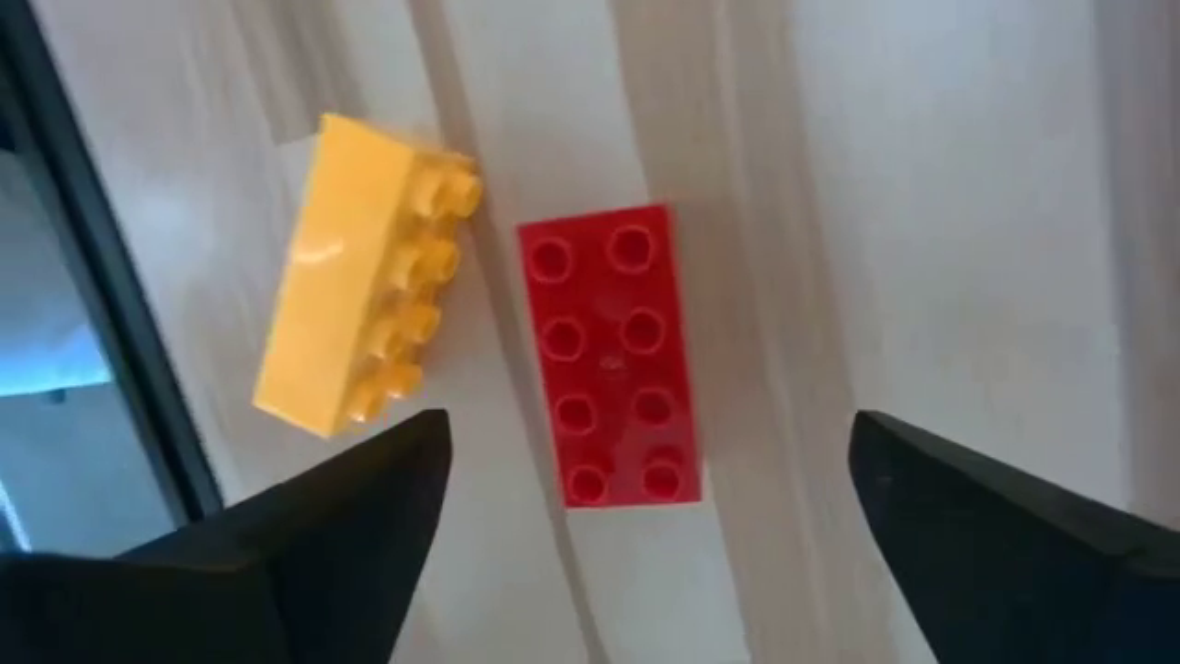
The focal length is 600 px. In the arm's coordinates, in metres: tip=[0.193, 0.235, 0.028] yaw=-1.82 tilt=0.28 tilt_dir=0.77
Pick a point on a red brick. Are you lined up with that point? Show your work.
Red brick: at (609, 356)
Spot straight below the gripper: (664, 418)
Offset right in the picture ≈ -0.011 m
Offset up in the picture ≈ 0.012 m
Picture right, in the arm's axes = (cos(yaw), sin(yaw)) = (cos(-1.82), sin(-1.82)) = (-0.247, -0.969)
Picture up, in the arm's axes = (-sin(yaw), cos(yaw)) = (0.969, -0.247)
Move = offset right * picture right + offset up * picture up = -0.011 * (-0.247, -0.969) + 0.012 * (0.969, -0.247) = (0.014, 0.008) m
New position = tip + move = (0.193, 0.235) + (0.014, 0.008) = (0.207, 0.243) m
Length of the move = sqrt(0.014^2 + 0.008^2) = 0.016 m
Lined up (within 0.02 m)? 0.016 < 0.02, so yes
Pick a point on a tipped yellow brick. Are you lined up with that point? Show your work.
Tipped yellow brick: at (351, 277)
Spot straight below the gripper: (664, 418)
Offset right in the picture ≈ -0.058 m
Offset up in the picture ≈ 0.028 m
Picture right, in the arm's axes = (cos(yaw), sin(yaw)) = (cos(-1.82), sin(-1.82)) = (-0.247, -0.969)
Picture up, in the arm's axes = (-sin(yaw), cos(yaw)) = (0.969, -0.247)
Move = offset right * picture right + offset up * picture up = -0.058 * (-0.247, -0.969) + 0.028 * (0.969, -0.247) = (0.041, 0.049) m
New position = tip + move = (0.193, 0.235) + (0.041, 0.049) = (0.234, 0.284) m
Length of the move = sqrt(0.041^2 + 0.049^2) = 0.064 m
Lined up (within 0.02 m)? 0.064 >= 0.02, so no
